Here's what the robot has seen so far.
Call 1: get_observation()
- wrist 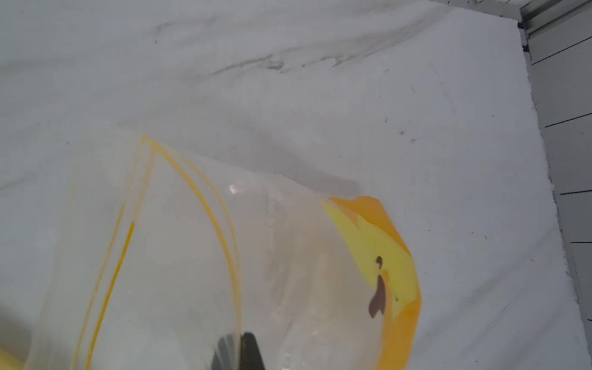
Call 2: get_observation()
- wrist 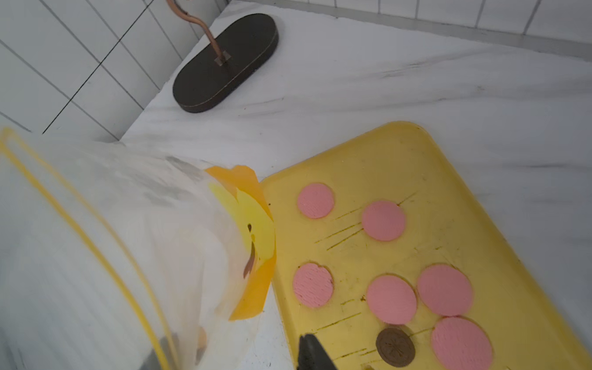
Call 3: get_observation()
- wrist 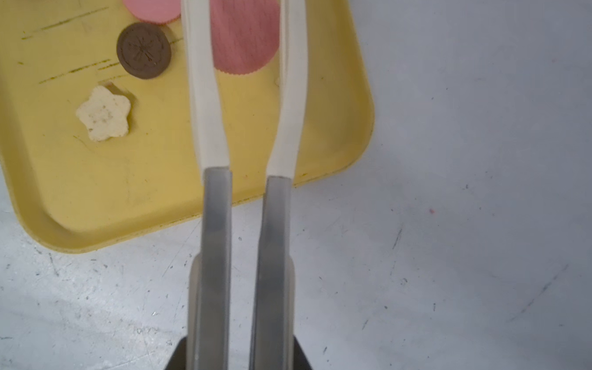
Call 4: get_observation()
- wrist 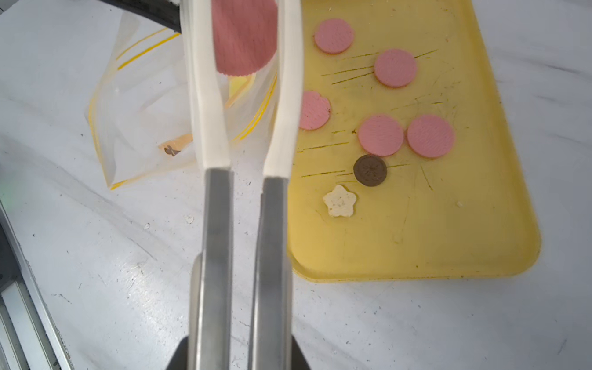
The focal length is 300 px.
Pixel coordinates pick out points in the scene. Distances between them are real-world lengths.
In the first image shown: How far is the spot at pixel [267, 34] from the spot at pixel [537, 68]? about 386 mm
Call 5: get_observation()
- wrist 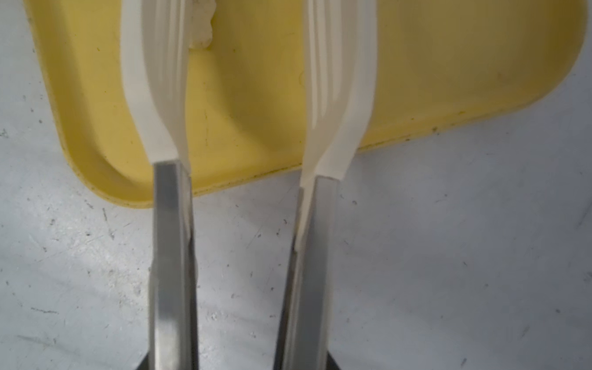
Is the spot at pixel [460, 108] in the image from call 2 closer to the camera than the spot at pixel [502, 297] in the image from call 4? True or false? false
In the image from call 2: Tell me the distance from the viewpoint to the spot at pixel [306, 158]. about 408 mm
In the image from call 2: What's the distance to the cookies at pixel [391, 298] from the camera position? about 315 mm
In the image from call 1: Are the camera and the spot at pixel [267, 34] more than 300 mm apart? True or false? false
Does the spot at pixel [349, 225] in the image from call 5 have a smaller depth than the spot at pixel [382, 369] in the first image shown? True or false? true
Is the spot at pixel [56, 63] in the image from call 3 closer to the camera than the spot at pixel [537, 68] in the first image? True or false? true
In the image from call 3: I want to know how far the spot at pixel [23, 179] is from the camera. about 146 mm
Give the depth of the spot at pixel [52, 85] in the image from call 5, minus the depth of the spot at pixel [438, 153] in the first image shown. -195 mm
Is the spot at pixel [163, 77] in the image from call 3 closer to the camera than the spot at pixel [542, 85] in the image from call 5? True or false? false
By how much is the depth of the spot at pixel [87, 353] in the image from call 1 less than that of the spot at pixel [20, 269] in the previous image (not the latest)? 133 mm
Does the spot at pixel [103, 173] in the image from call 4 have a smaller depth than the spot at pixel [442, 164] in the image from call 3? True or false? false
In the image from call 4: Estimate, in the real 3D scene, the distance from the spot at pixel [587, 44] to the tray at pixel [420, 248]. about 267 mm
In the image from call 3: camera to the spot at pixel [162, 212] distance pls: about 169 mm
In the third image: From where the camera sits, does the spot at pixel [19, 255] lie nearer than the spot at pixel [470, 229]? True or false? true
